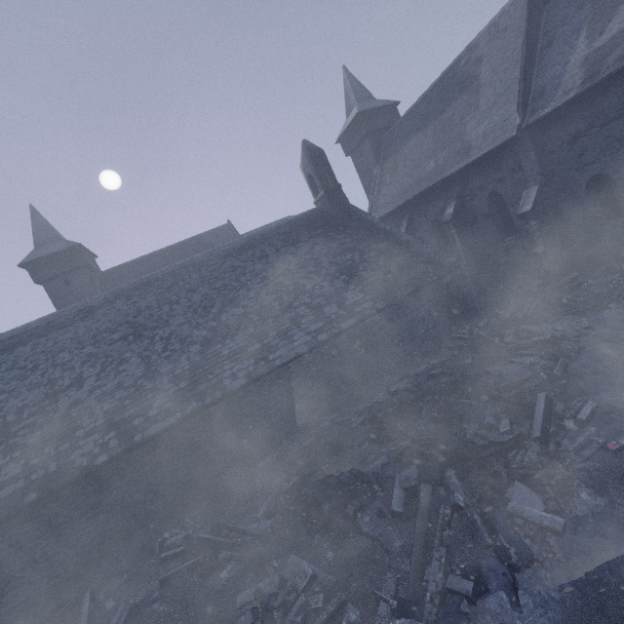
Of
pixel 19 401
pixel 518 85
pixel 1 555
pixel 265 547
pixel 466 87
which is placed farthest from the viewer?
pixel 466 87

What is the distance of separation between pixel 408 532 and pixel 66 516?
10.5 m

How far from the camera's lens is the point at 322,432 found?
10062mm

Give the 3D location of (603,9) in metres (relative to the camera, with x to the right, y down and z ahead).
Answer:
(10.71, -11.14, 11.48)

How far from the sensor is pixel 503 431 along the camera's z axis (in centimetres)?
683

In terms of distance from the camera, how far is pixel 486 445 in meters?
6.71

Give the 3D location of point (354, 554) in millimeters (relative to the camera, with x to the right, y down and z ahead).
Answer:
(793, 4532, 5836)

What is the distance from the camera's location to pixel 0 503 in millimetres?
9422

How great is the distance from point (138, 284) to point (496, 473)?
16856mm

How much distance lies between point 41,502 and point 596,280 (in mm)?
21044

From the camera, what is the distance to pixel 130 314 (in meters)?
14.8

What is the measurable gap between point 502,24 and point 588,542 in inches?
843

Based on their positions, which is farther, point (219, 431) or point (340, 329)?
point (340, 329)

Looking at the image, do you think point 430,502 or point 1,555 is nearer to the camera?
point 430,502

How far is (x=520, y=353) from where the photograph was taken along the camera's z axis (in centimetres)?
986

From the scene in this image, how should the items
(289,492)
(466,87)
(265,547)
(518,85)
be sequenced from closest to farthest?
1. (265,547)
2. (289,492)
3. (518,85)
4. (466,87)

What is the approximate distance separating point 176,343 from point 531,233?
16289 mm

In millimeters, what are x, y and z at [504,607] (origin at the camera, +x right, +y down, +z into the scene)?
(2736, 4205, 4434)

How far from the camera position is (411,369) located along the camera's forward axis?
1270cm

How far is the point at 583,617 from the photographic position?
402 cm

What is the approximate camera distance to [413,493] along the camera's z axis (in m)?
6.50

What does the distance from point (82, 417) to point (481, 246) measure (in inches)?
809

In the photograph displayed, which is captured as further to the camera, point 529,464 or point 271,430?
point 271,430
